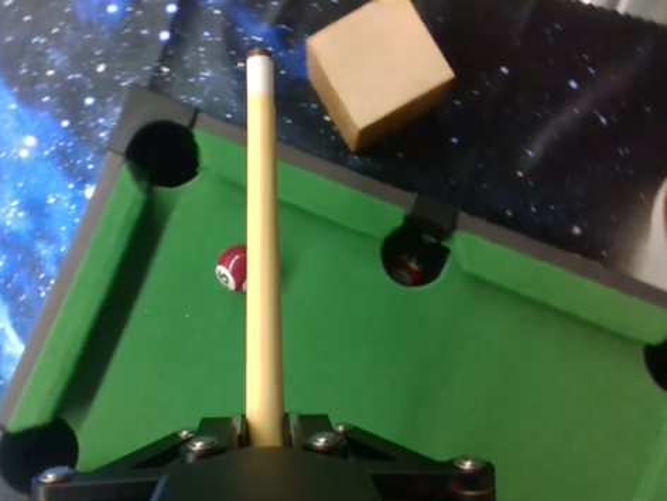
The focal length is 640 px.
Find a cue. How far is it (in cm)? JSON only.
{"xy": [263, 266], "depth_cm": 18.4}
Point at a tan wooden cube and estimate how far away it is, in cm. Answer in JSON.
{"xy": [379, 68], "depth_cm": 34.0}
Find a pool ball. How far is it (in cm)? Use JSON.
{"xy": [232, 261], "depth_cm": 32.2}
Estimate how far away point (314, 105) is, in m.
0.399
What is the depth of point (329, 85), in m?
0.347
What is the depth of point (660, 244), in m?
0.379
